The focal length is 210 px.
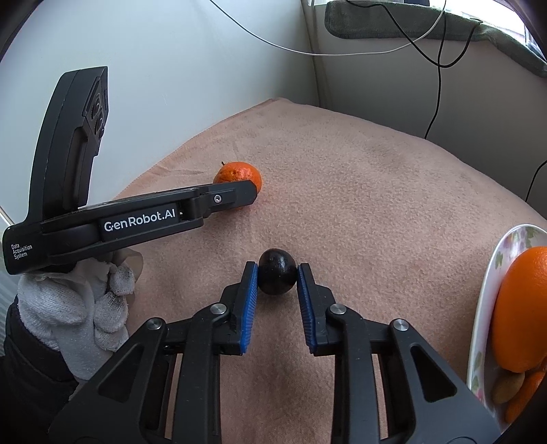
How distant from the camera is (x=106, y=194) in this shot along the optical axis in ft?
0.75

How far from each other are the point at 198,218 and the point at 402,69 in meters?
0.39

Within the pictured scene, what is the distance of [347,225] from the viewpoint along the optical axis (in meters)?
0.15

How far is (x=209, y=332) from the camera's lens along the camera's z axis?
0.07 metres

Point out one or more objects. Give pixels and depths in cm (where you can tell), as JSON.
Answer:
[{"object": "blanket", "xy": [376, 191], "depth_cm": 16.6}, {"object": "plum", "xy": [277, 276], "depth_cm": 11.7}, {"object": "bowl", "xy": [485, 301]}]

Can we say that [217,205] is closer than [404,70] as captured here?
Yes

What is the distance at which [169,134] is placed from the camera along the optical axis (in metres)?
0.26

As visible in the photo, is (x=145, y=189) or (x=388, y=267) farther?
(x=145, y=189)

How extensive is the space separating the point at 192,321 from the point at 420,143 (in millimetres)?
273

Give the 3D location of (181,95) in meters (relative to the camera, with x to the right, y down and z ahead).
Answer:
(-0.133, -0.173, 0.245)

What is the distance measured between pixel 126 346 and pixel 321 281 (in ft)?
0.38

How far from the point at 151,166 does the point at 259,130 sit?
6.55 inches

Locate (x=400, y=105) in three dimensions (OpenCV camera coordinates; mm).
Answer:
(229, -201, 295)

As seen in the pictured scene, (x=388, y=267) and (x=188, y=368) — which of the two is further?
(x=388, y=267)

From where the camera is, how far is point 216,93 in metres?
0.28

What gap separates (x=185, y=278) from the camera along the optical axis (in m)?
0.15

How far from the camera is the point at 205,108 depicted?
282 millimetres

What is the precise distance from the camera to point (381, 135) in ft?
0.71
